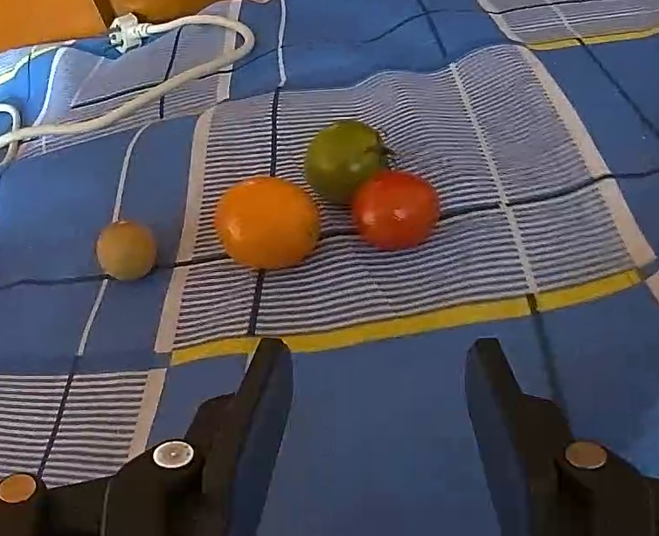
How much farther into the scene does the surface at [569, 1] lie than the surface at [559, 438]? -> 19.8 cm
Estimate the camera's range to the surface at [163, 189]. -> 24.6 cm
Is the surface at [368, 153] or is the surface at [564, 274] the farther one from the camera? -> The surface at [368, 153]
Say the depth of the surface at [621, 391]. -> 12.8 cm
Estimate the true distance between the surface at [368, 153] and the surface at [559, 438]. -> 14.1 cm
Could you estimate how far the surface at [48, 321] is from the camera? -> 21.6 cm
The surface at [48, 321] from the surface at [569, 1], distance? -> 33.7 cm
